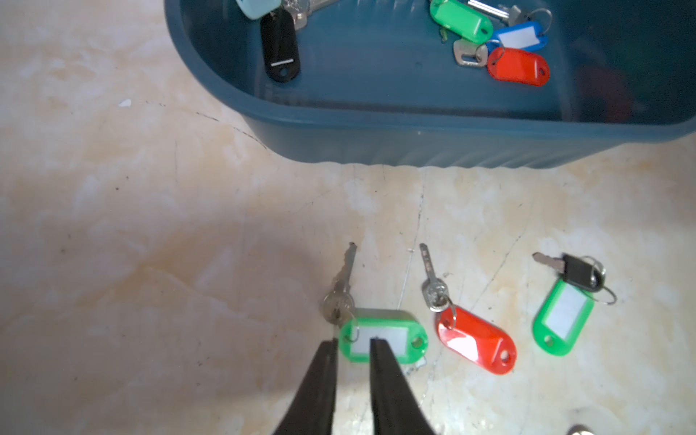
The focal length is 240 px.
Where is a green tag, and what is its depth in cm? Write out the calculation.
Position in the image: (564, 313)
Edges: (544, 350), (577, 288)
Apparent size = sqrt((577 - 544)^2 + (350 - 288)^2) = 70 px
True size: about 4.2 cm
Depth = focal length * true size / apparent size = 240 * 4.2 / 70 = 14.4 cm
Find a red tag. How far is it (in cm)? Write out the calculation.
Position in the image: (477, 340)
Edges: (438, 319), (515, 361)
Apparent size = sqrt((515 - 438)^2 + (361 - 319)^2) = 88 px
True size: about 4.9 cm
Depth = focal length * true size / apparent size = 240 * 4.9 / 88 = 13.4 cm
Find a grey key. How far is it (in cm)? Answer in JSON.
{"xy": [436, 292], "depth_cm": 14.3}
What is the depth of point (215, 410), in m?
0.121
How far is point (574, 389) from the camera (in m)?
0.142
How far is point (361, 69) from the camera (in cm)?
16.4
